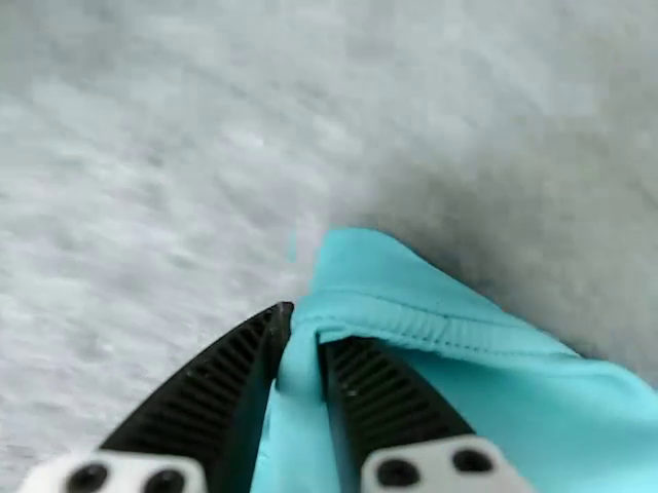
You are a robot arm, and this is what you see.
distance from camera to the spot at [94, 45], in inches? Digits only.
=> 4.9
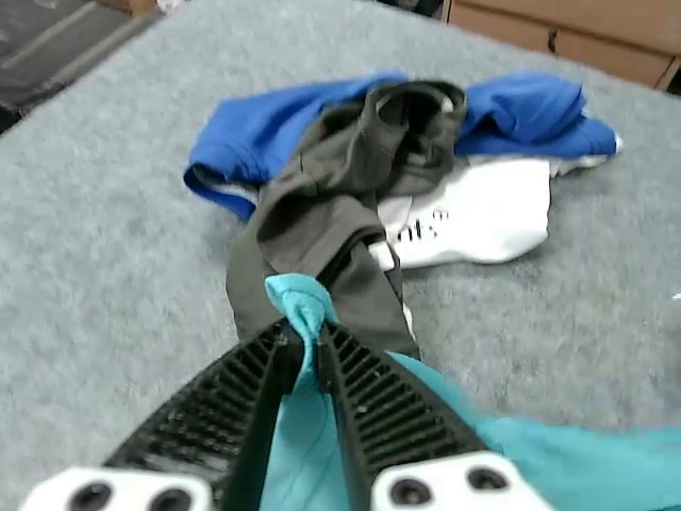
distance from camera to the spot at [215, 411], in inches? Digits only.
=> 3.8
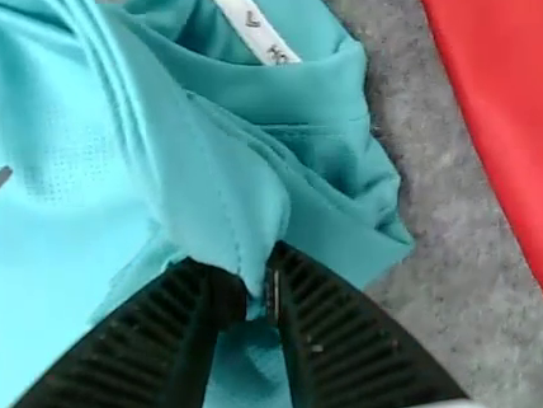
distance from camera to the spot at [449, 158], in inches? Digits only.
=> 8.0
